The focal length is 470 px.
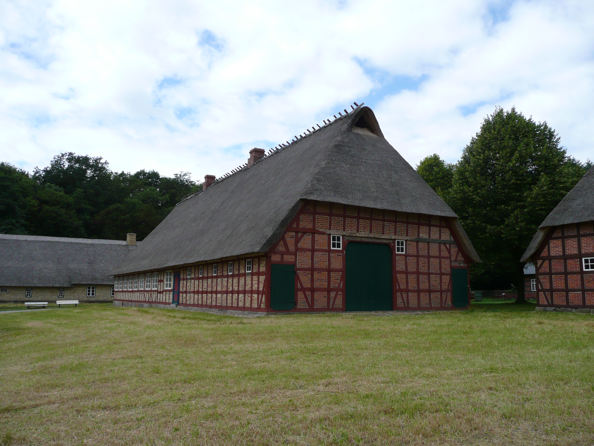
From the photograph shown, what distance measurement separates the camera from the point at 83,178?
6606 centimetres

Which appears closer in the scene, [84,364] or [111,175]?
[84,364]

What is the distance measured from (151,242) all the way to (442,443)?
3225 centimetres

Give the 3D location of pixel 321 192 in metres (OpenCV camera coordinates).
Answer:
(0.88, -1.09, 17.09)

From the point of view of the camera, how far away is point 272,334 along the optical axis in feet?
35.1

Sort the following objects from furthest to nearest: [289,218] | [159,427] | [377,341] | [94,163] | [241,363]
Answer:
[94,163] → [289,218] → [377,341] → [241,363] → [159,427]

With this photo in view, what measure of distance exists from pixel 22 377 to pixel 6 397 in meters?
1.20

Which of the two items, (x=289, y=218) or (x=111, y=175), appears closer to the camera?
(x=289, y=218)

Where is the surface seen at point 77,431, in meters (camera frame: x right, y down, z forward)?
(-1.96, 1.85, 4.20)

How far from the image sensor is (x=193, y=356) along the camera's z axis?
25.8ft

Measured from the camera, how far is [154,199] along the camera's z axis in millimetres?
67438

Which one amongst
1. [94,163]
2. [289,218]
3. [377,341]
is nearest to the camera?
[377,341]

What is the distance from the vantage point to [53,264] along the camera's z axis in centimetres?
3856

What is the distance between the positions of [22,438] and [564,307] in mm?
19482

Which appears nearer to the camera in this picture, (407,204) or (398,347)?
(398,347)

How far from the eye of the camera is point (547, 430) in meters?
3.98

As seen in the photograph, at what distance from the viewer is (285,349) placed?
8.47 meters

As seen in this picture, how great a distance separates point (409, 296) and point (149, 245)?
2057cm

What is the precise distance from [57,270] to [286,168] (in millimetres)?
25833

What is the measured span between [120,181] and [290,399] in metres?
67.5

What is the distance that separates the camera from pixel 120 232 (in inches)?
2429

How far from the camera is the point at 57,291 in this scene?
37781 millimetres

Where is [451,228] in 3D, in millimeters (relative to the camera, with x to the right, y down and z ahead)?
(6779, 246, 20703)
